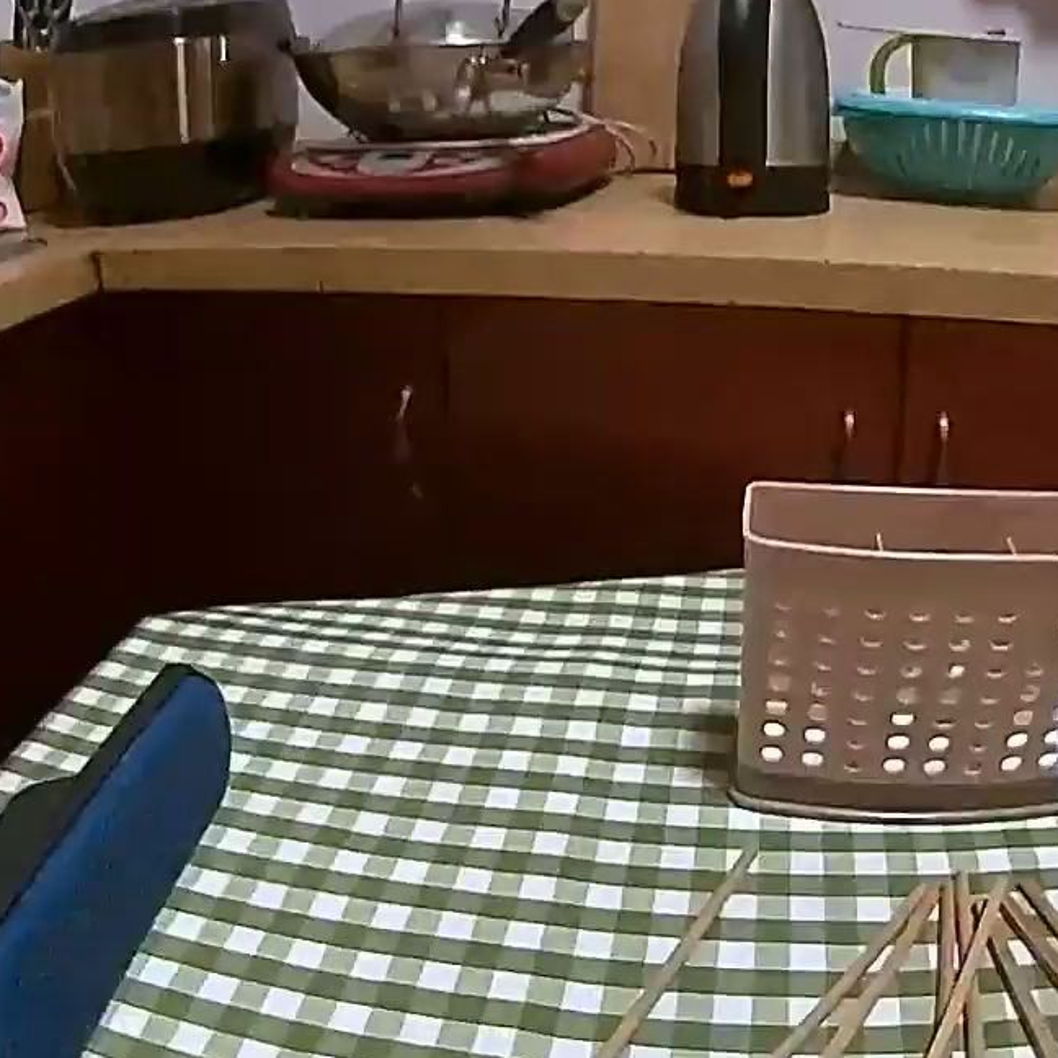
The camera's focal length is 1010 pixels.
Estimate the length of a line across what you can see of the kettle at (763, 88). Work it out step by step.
Real size ≈ 14.1 cm
Endpoints: (678, 87), (829, 90)
Size in the image = √((829 − 678)² + (90 − 87)²) = 151 px
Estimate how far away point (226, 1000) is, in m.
0.32
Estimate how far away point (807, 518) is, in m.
0.46
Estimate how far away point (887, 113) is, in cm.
98.4
